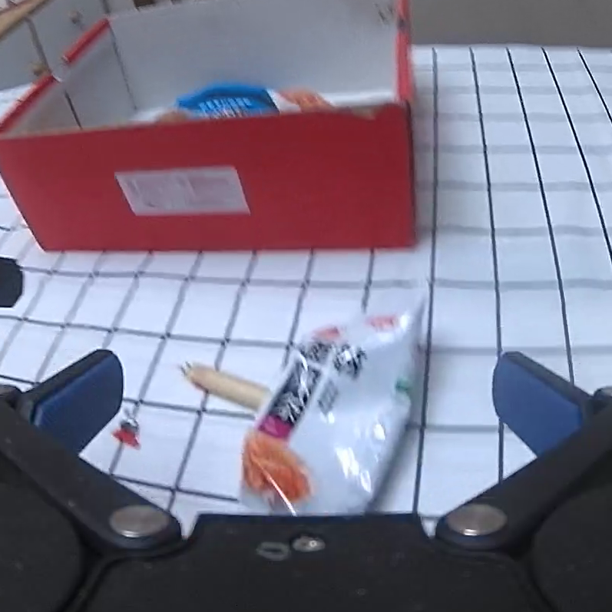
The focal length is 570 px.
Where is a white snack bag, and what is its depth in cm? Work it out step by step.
Pixel: (347, 421)
Opposite edges: (279, 377), (401, 433)
Apparent span = sqrt((401 - 279)^2 + (433 - 377)^2) = 134 px
Real span ≈ 6.0 cm
Depth = focal length * real span / apparent span = 570 * 6.0 / 134 = 25.5 cm
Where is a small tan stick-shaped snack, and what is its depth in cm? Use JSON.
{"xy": [228, 382], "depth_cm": 28.8}
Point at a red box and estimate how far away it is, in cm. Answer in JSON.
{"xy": [216, 191], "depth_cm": 33.7}
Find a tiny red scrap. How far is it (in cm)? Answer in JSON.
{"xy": [128, 433], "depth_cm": 27.7}
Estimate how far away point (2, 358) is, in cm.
32.9
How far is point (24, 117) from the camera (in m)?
0.377
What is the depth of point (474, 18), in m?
1.173
